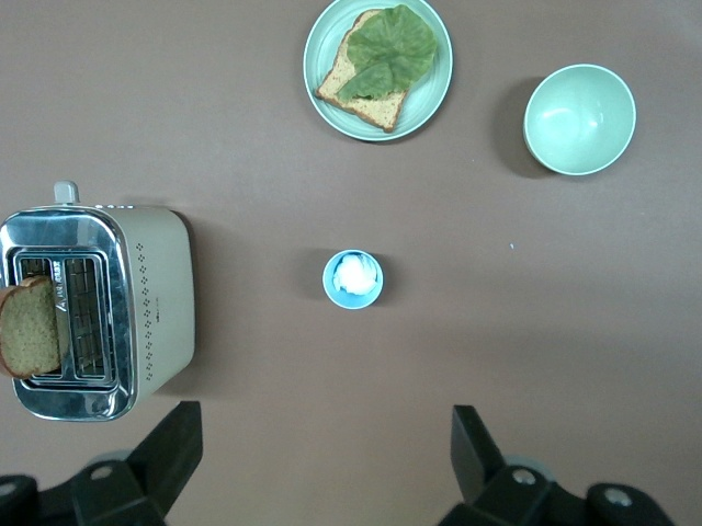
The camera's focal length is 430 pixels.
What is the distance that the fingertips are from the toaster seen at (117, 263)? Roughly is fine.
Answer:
about 0.40 m
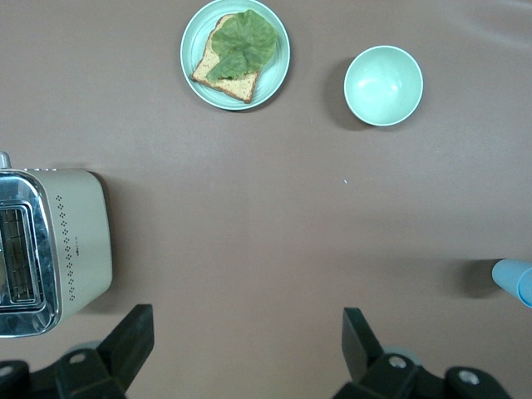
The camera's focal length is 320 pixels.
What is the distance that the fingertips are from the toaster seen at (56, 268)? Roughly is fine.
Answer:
about 0.44 m
